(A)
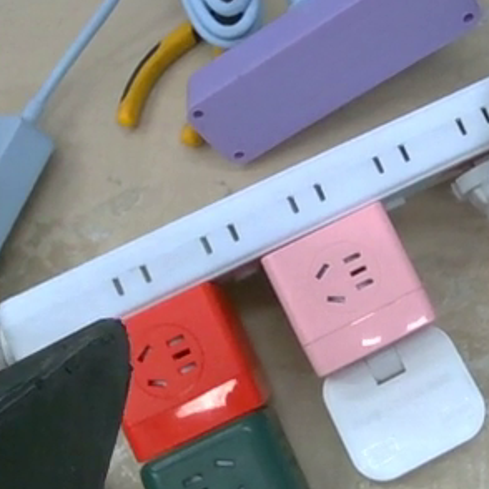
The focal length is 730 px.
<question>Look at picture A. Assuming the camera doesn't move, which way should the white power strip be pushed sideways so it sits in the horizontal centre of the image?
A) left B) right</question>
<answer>A</answer>
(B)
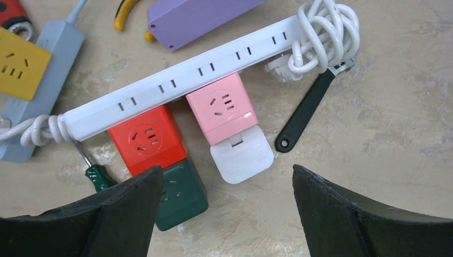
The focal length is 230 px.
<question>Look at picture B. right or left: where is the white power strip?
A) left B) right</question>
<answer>A</answer>
